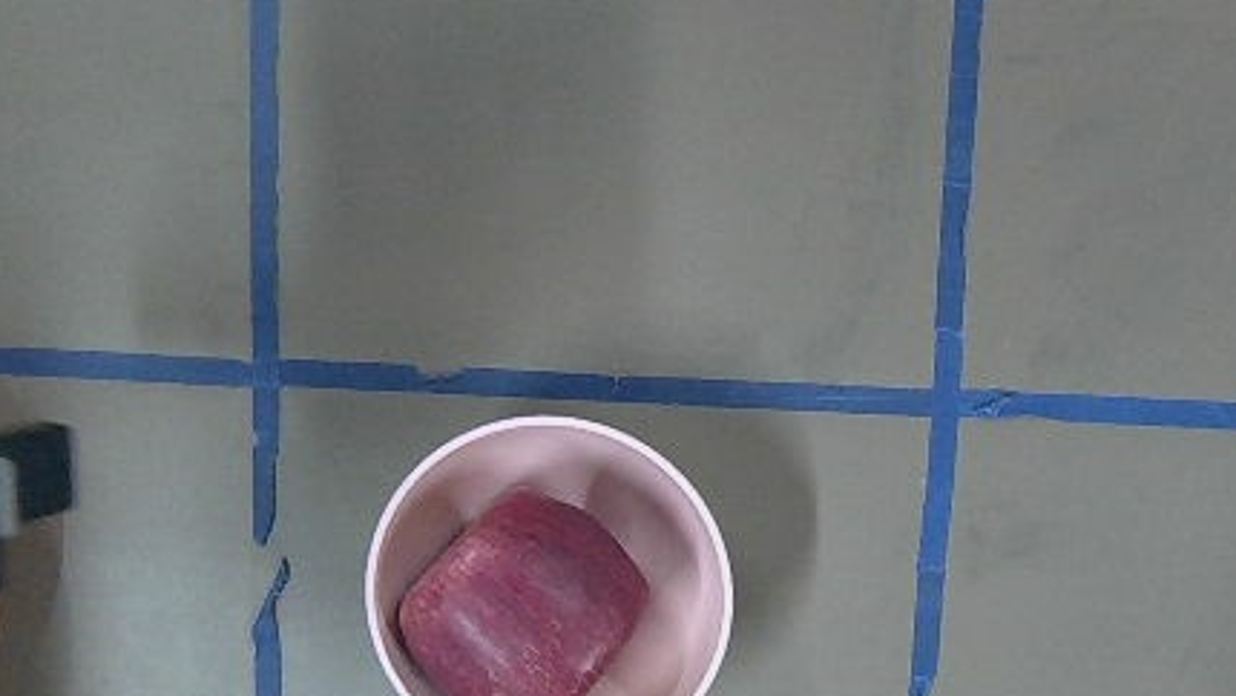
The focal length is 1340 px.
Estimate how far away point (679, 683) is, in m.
0.479
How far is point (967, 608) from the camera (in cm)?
49.2
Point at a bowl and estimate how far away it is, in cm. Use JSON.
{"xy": [582, 464], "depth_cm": 47.8}
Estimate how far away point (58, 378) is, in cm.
47.8
